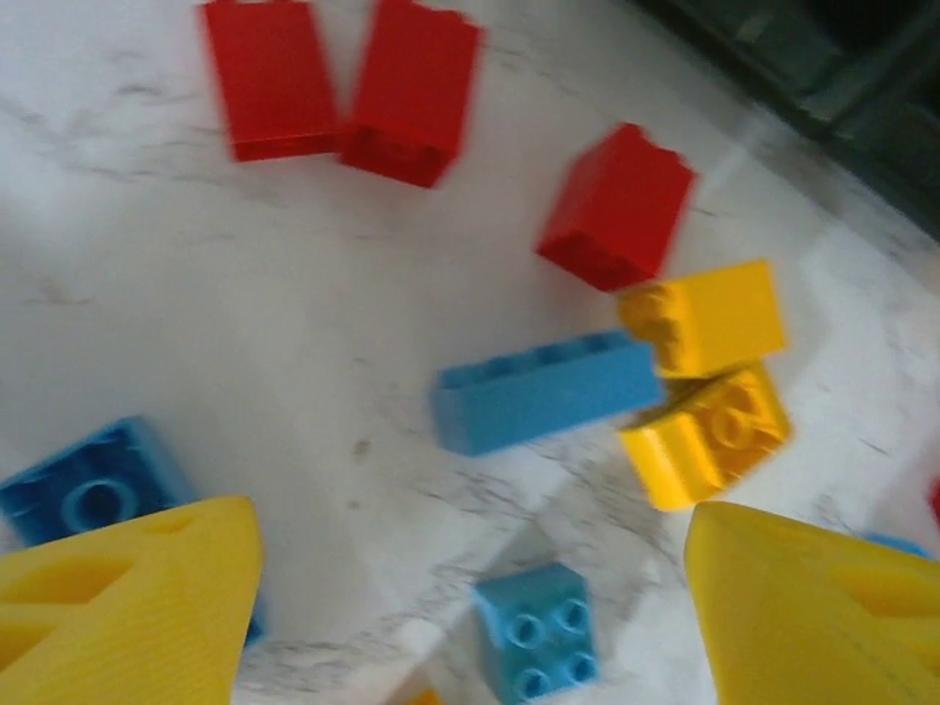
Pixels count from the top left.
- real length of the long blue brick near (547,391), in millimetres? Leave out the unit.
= 69
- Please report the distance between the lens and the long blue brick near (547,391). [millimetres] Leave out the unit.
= 160
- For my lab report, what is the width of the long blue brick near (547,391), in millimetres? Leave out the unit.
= 24
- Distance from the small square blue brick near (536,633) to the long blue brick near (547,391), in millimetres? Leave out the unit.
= 70
